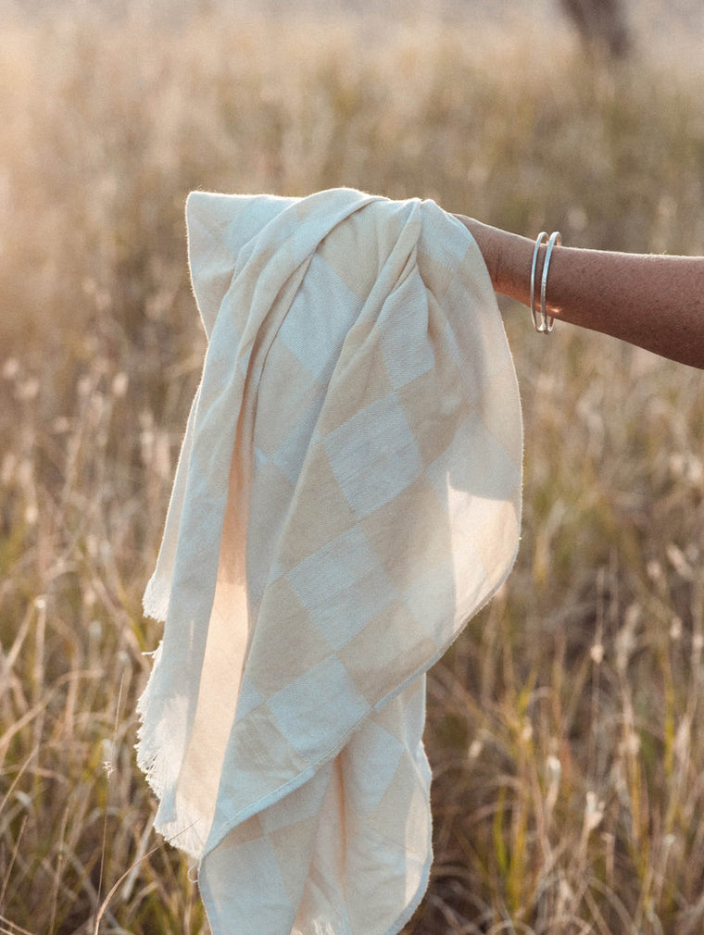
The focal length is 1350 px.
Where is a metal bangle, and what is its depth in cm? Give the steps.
Location: (544, 282)
Edges: (543, 331), (553, 230)
Size in the image = sqrt((553 - 543)^2 + (331 - 230)^2) = 101 px
Real size ≈ 6.7 cm
Depth = focal length * real size / size in the image = 1350 * 6.7 / 101 = 89.6 cm
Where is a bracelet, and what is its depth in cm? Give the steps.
Location: (543, 315)
Edges: (539, 331), (545, 231)
Size in the image = sqrt((545 - 539)^2 + (331 - 231)^2) = 100 px
Real size ≈ 6.7 cm
Depth = focal length * real size / size in the image = 1350 * 6.7 / 100 = 90.5 cm
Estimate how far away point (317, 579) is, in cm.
90.5
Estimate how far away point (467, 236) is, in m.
0.896
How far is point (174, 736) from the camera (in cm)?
96.6
